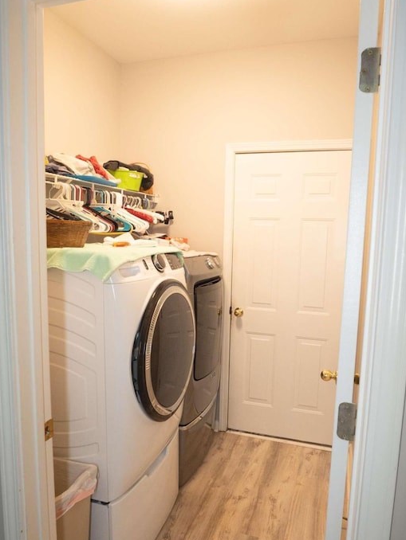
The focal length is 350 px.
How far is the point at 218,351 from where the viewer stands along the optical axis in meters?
2.49

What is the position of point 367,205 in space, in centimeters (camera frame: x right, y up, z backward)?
(36, 14, -77)

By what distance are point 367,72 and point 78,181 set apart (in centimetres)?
153

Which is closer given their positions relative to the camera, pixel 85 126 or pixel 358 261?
pixel 358 261

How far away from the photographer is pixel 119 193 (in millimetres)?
2168

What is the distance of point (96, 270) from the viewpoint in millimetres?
1307

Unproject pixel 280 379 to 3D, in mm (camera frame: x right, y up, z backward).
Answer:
(587, -832, -2629)

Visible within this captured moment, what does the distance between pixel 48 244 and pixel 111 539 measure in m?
1.20

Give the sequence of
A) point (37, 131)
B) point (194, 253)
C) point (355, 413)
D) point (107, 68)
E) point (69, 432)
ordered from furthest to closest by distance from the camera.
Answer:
1. point (107, 68)
2. point (194, 253)
3. point (69, 432)
4. point (37, 131)
5. point (355, 413)

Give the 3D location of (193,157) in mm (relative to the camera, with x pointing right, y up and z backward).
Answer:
(-69, 852, -2731)

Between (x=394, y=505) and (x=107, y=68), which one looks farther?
(x=107, y=68)

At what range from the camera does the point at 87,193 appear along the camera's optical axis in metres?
1.93

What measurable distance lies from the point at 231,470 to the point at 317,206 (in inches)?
73.7

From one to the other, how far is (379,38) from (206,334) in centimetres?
173

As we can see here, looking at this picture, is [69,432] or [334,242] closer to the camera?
[69,432]

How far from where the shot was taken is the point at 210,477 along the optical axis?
85.8 inches

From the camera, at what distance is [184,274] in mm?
1863

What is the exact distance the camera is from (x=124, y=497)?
1413mm

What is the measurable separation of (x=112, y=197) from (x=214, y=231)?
88cm

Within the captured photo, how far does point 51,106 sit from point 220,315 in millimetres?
1681

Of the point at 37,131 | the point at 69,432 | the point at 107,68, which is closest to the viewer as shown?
the point at 37,131

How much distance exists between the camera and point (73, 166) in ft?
6.20

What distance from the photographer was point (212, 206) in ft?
8.85
